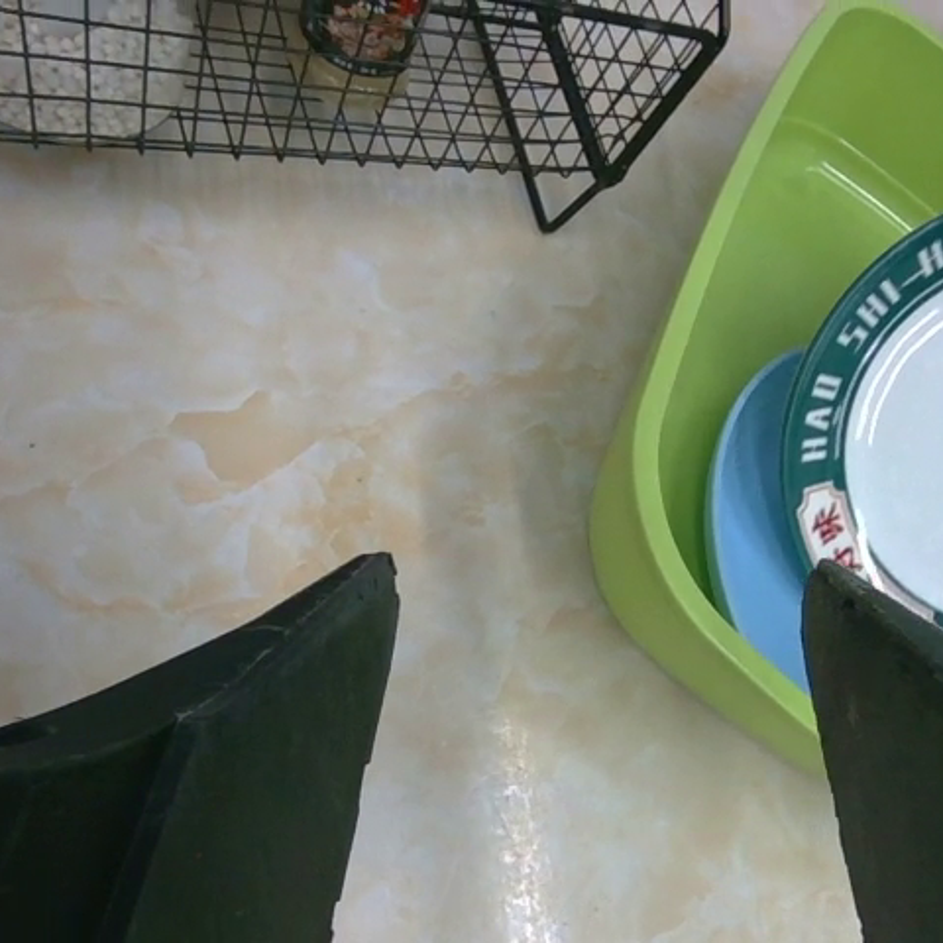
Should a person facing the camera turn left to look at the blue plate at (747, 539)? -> yes
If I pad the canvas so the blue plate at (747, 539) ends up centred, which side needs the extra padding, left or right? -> right
